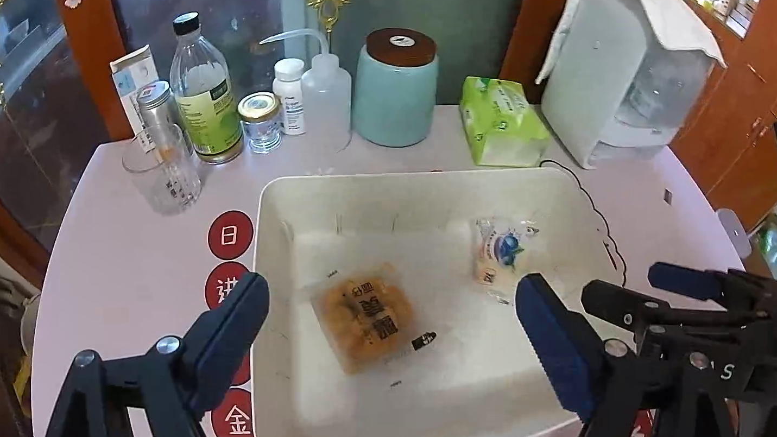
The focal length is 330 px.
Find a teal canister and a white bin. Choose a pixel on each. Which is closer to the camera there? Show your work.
Teal canister: at (396, 90), depth: about 38.7 cm
White bin: at (282, 210), depth: about 31.4 cm
Compare the depths: 31.4 < 38.7
Closer to the camera: white bin
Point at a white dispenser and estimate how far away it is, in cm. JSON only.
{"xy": [624, 74], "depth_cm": 32.8}
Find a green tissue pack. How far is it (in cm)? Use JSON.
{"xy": [505, 123], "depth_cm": 40.9}
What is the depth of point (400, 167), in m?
0.436
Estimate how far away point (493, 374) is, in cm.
27.1
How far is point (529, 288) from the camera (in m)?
0.100
